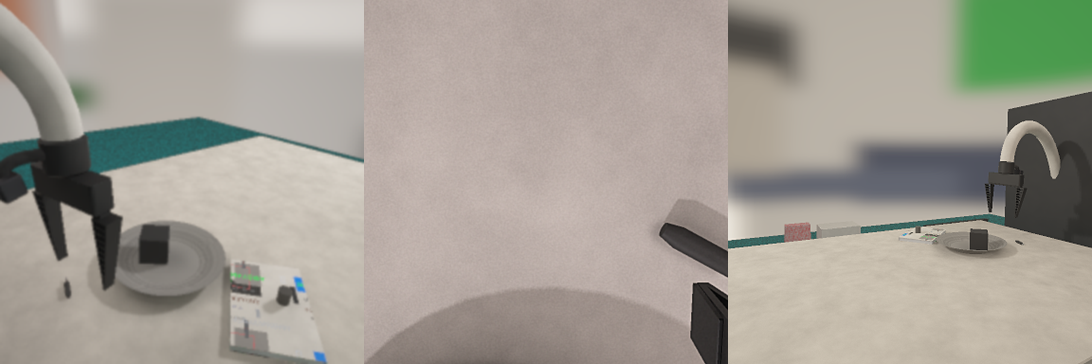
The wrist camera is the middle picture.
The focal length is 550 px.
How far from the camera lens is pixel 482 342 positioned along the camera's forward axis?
0.24 metres

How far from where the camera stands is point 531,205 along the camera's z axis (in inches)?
8.87

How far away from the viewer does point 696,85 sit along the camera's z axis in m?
0.21

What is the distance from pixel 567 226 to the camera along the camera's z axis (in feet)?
0.74

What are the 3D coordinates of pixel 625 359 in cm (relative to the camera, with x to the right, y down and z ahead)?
(3.4, 7.7, 23.8)

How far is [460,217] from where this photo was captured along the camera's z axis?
8.96 inches

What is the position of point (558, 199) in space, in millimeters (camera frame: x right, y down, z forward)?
(5, 7, 224)

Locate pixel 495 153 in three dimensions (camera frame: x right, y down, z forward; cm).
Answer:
(-2.0, -1.1, 22.1)

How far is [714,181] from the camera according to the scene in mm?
220

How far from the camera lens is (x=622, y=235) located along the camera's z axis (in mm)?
226

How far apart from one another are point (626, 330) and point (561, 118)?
0.10 metres

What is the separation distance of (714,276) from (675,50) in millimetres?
94

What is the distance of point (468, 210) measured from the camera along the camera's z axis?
22.7cm

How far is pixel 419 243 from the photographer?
9.07 inches
